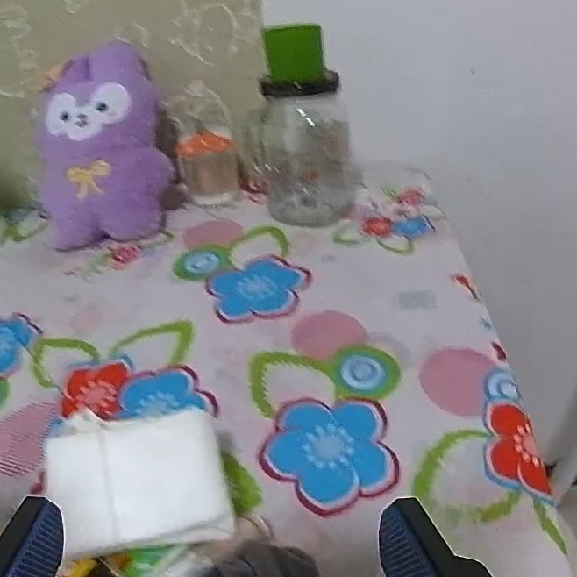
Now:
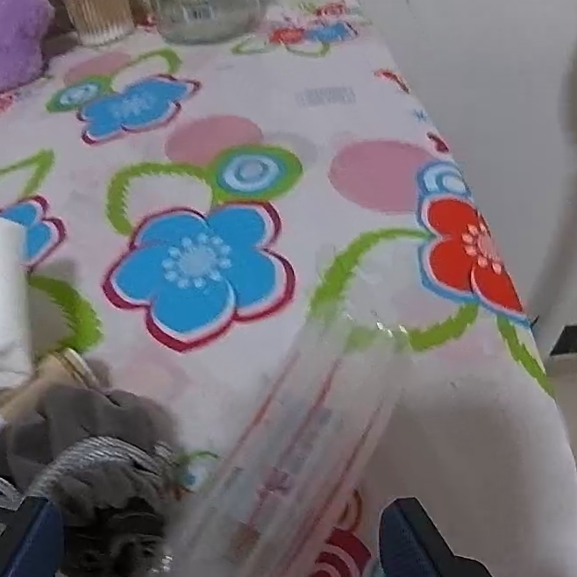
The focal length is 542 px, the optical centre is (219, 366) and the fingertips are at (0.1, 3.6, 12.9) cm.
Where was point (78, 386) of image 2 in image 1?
[266, 542]
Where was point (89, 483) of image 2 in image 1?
out of view
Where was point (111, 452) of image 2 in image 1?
out of view
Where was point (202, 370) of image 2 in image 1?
[338, 531]
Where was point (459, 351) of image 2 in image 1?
[507, 524]
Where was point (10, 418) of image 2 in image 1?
[217, 562]
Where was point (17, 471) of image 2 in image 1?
out of view
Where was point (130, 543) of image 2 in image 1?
out of view
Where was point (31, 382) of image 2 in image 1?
[233, 538]
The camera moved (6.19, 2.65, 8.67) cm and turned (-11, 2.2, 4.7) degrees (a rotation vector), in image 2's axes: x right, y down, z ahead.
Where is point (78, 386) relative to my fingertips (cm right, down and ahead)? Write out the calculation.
Match in image 1: (266, 542)
Lens distortion: small
Without the rotation = (266, 542) rotated by (11, -2.2, -4.7) degrees = (253, 429)
Shift in x = 253 - 78 = 175 px
Pixels from centre = 253 - 219 = 34 px
Depth = (focal length * move right - pixels from centre * move ahead) / shift = (542 * 6.19 - 34 * 8.67) / 175 = (3354.98 - 294.78) / 175 = 3060.2 / 175 = 17.5 cm
Right of the camera ≈ -4.7 cm
Down from the camera ≈ 0.7 cm
From the fingertips = (right, down, depth) - fingertips = (-4.7, 0.7, 17.5) - (0.1, 3.6, 12.9) = (-4.8, -2.9, 4.6) cm
Between the fingers? no
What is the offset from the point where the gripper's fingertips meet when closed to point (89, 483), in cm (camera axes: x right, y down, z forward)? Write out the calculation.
Match in image 1: out of view, so can't triangulate
Estimated depth ≈ 13.1 cm
Right of the camera = (x - centre x) * depth / focal length = (89 - 219) * 13.1 / 542 = -3.1 cm
Down from the camera = (y - centre y) * depth / focal length = (483 - 366) * 13.1 / 542 = 2.8 cm
From the fingertips = (right, down, depth) - fingertips = (-3.1, 2.8, 13.1) - (0.1, 3.6, 12.9) = (-3.2, -0.8, 0.2) cm
Between the fingers? maybe
